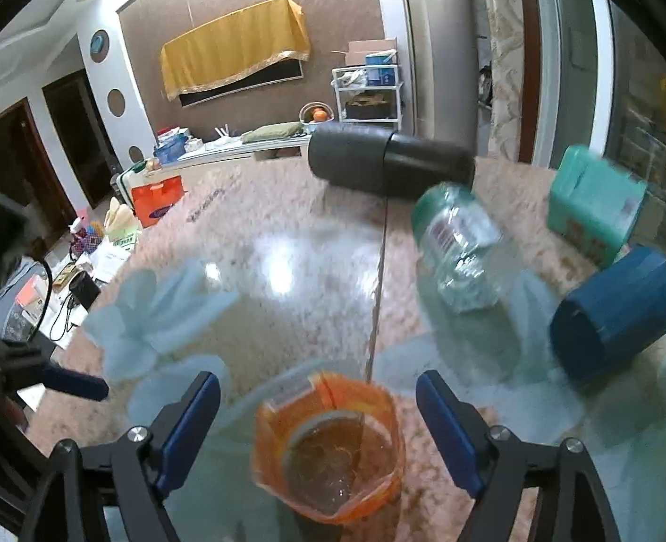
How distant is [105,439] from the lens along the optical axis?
141 millimetres

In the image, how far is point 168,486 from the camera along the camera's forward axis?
2.04 inches

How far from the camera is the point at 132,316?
0.236 m

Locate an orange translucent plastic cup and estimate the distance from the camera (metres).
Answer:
(331, 452), 0.136 metres

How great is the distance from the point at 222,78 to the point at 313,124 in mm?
828

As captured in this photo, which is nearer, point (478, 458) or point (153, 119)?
point (478, 458)

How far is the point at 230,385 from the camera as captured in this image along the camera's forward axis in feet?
0.572

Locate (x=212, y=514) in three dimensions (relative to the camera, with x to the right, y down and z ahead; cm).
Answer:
(-6.7, 13.6, 10.9)

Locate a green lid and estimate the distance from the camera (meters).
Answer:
(428, 203), 0.202 meters

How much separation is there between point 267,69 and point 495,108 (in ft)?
4.639

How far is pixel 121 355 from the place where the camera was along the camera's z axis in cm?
20.1

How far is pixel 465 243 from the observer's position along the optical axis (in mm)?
160

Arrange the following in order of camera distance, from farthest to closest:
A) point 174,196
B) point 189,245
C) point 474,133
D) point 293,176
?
point 474,133, point 174,196, point 293,176, point 189,245

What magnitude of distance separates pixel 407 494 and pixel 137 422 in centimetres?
18.7

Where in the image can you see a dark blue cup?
[614,315]

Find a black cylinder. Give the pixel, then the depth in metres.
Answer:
(388, 164), 0.272 metres

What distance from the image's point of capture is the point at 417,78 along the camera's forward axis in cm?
121.0

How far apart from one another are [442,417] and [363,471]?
0.074 m

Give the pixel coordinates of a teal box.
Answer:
(595, 206)

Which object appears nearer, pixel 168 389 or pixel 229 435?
pixel 229 435

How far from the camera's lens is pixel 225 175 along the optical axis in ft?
1.505

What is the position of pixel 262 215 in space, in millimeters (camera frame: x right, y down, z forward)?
(-81, -66, 328)
